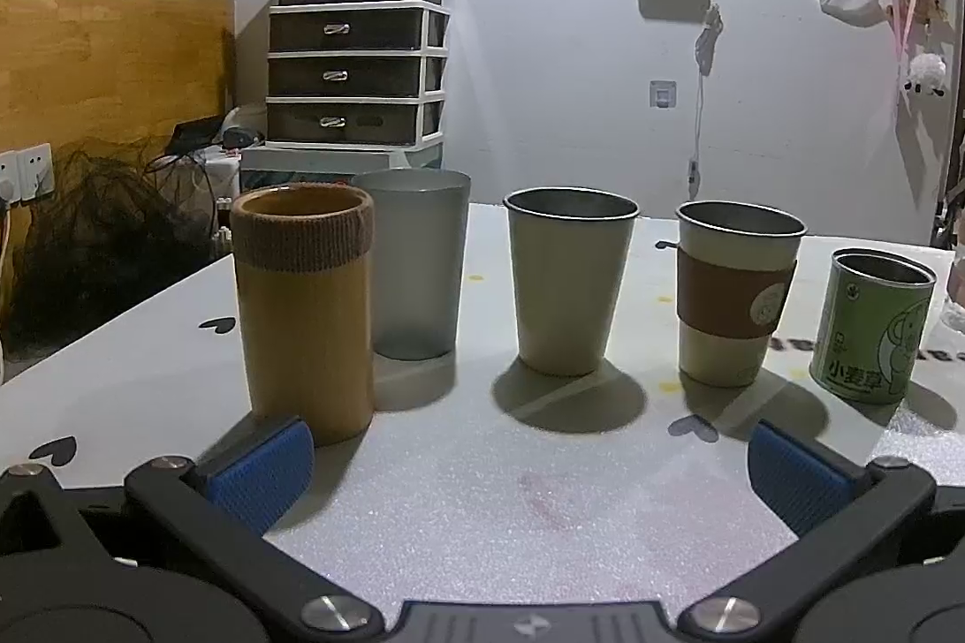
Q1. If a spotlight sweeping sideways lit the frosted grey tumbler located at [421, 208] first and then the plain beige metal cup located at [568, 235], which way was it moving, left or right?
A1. right

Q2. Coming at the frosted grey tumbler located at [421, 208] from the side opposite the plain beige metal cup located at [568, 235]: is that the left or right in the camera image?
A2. left

